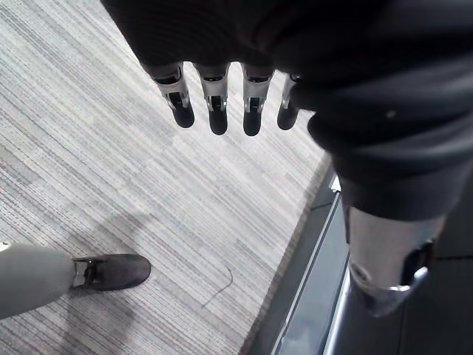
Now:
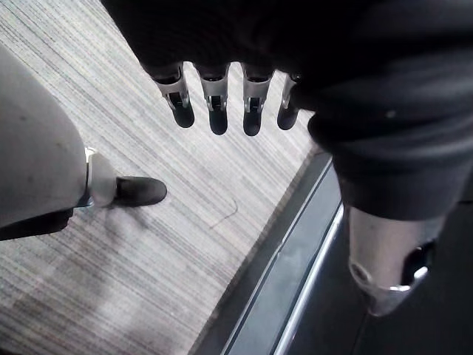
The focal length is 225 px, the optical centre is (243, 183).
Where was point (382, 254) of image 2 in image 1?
on the gripper
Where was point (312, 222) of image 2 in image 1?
[318, 293]
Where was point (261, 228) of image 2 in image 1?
[261, 301]
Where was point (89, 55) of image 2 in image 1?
[75, 129]
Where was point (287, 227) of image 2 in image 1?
[291, 301]
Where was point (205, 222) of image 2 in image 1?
[195, 299]
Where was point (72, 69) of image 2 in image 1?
[56, 144]
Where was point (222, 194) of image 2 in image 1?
[214, 262]
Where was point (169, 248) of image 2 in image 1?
[153, 338]
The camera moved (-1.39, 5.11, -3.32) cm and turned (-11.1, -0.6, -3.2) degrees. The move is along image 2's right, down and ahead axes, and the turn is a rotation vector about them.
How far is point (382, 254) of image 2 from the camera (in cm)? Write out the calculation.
Same point in image 1: it moves with the camera, so can't triangulate
Depth by eye ≈ 7.5 cm
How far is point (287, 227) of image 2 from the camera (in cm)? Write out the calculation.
Same point in image 1: (291, 301)
Lens distortion: small
With the camera's turn undone = (291, 301) rotated by (11.1, 0.6, 3.2) degrees = (285, 252)
Shift in y = 252 - 227 = 25 px
Pixels from centre = 252 - 183 = 69 px
Depth = (focal length * move down - pixels from centre * move ahead) / shift = (225 * 5.11 - 69 * (-3.32)) / 25 = (1149.75 - (-229.08)) / 25 = 1378.83 / 25 = 55.2 cm
